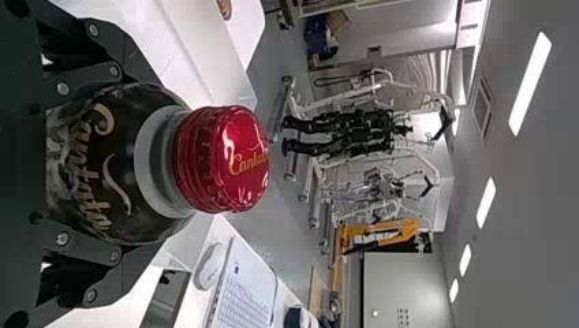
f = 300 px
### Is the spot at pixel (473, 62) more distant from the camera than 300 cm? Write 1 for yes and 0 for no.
1

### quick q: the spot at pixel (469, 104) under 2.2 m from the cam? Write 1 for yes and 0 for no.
0

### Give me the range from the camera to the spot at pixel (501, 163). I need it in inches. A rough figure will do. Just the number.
161

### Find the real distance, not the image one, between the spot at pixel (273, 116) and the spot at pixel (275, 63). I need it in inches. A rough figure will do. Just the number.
26

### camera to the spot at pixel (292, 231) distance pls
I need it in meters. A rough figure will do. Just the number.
3.45

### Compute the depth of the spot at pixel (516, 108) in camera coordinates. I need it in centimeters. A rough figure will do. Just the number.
345

